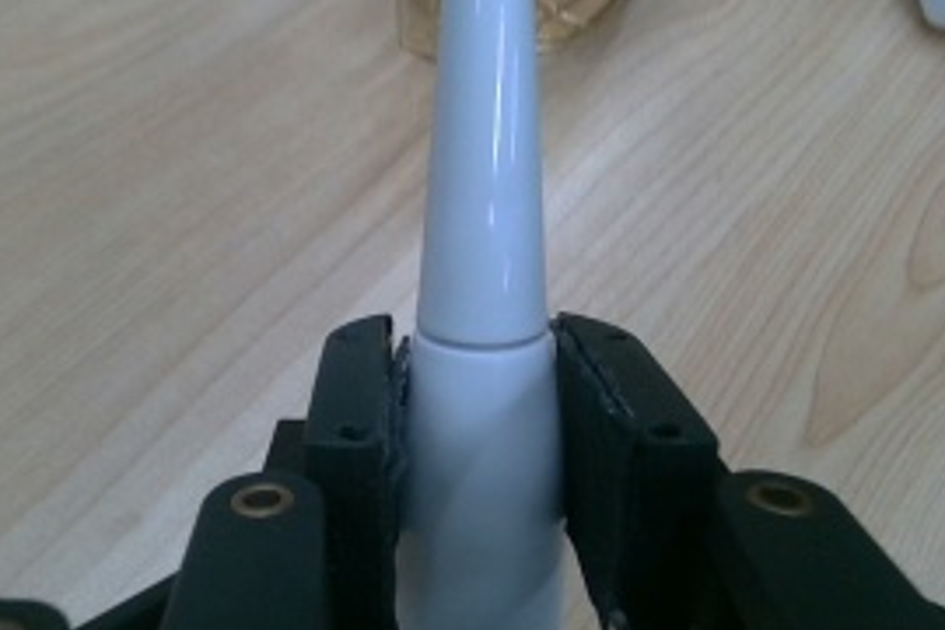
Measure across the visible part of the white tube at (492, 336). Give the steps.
Physical span ≈ 1.6 cm
Opposite edges: (419, 333), (552, 340)
Span in the image = √((552 - 419)² + (340 - 333)²) = 133 px
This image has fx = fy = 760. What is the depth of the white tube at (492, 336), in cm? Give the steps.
Distance from the camera = focal length · physical span / span in the image = 760 · 1.6 / 133 = 9.1 cm
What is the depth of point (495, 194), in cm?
8.8
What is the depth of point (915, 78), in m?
0.23
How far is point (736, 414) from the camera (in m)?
0.19
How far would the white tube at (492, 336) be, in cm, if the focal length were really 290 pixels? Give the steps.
Distance from the camera = focal length · physical span / span in the image = 290 · 1.6 / 133 = 3.5 cm
